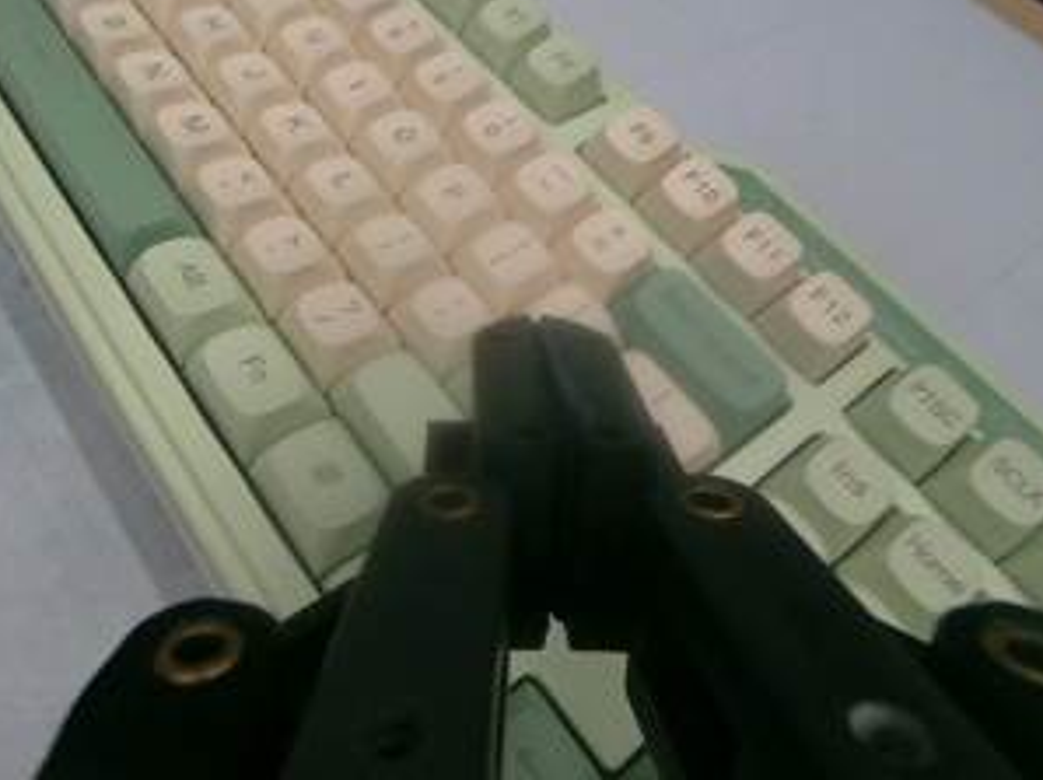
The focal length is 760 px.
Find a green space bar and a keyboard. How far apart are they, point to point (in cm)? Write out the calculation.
Green space bar: at (117, 190), depth ≈ 14.8 cm
Keyboard: at (320, 162), depth ≈ 16.0 cm
Difference in the image plane ≈ 3.8 cm
Depth difference = 16.0 - 14.8 = 1.2 cm
Distance = √(difference in the image plane² + depth difference²) = √(3.8² + 1.2²) = 4.0 cm
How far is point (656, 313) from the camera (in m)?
0.150
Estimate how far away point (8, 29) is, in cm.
16.7
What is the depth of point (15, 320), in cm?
15.9
